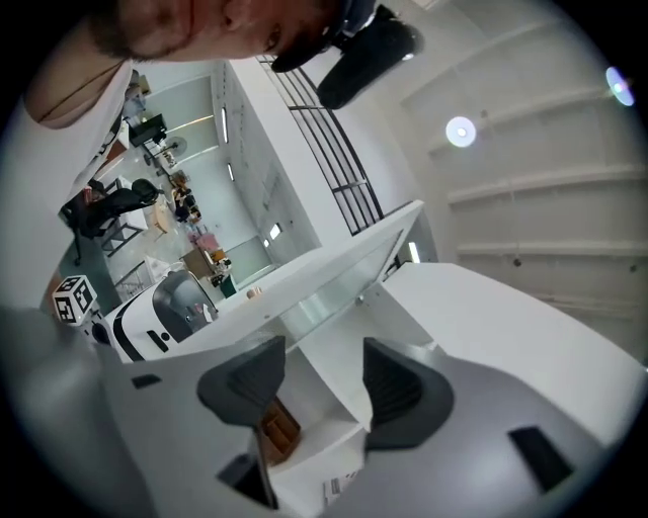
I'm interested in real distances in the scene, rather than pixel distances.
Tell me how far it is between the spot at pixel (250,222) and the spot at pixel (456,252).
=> roughly 733 centimetres
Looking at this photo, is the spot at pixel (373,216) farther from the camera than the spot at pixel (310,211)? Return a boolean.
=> true
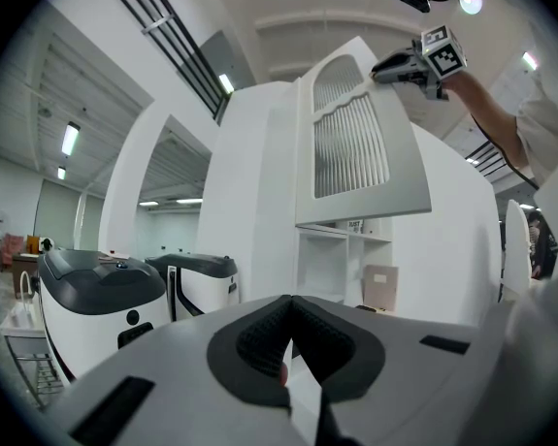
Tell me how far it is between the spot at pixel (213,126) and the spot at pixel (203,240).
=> roughly 152 centimetres
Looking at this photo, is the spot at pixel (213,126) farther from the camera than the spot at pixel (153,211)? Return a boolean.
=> false
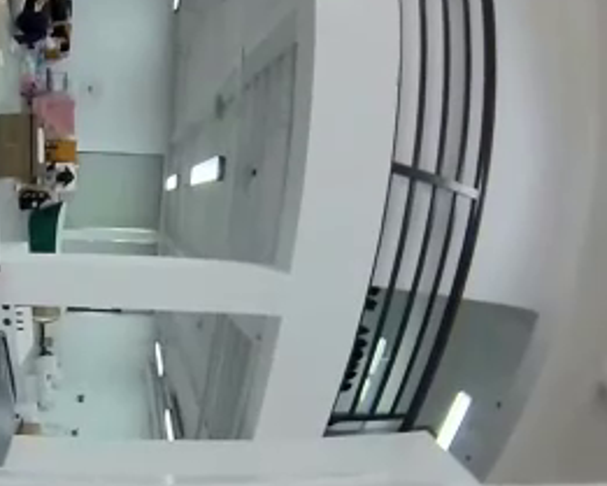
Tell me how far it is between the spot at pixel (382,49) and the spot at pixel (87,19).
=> roughly 611 centimetres
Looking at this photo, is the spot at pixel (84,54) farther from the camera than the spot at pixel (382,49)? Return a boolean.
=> true
